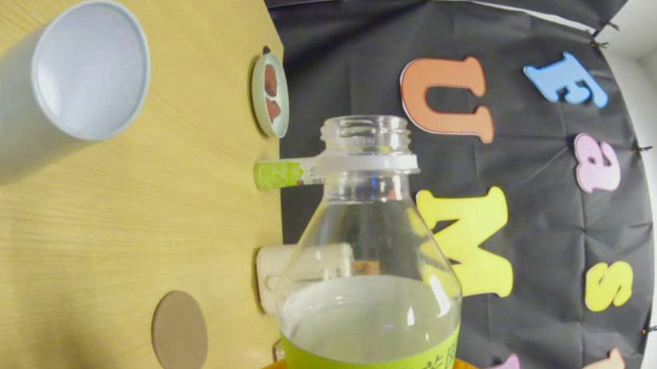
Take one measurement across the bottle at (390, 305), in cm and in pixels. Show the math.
Actual size ≈ 5.7 cm
Edge pixels: (278, 313), (460, 301)
Size in pixels = √((460 − 278)² + (313 − 301)²) = 182 px
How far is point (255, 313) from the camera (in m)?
0.574
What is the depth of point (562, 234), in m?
0.896
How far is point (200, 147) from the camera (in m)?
0.396
